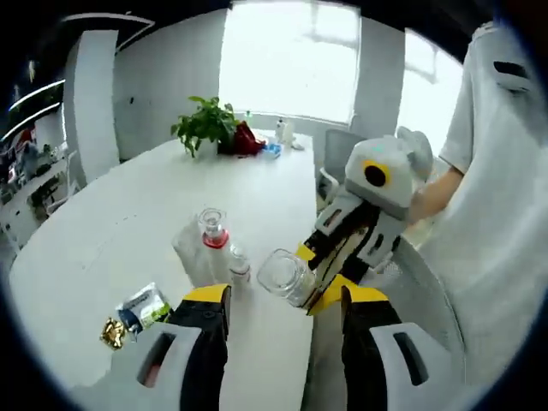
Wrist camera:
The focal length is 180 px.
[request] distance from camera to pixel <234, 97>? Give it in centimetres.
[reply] 208.5 cm
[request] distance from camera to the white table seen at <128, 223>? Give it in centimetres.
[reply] 42.8 cm
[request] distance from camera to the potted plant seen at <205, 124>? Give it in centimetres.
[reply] 79.3 cm
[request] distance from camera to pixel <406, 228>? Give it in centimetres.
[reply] 15.1 cm
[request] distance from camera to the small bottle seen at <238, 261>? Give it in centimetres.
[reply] 26.5 cm
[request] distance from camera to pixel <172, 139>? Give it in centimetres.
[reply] 239.1 cm
